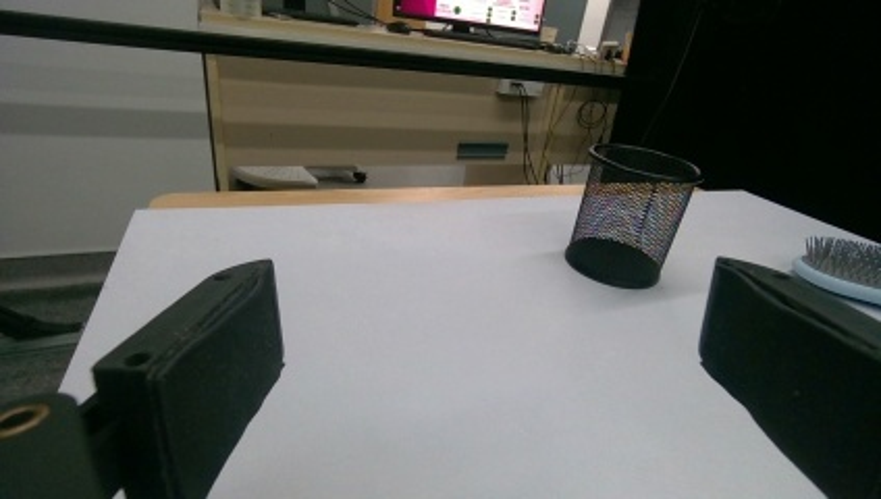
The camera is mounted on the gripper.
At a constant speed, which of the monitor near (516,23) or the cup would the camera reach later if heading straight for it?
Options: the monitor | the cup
the monitor
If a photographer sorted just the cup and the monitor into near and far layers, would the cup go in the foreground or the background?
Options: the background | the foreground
the foreground
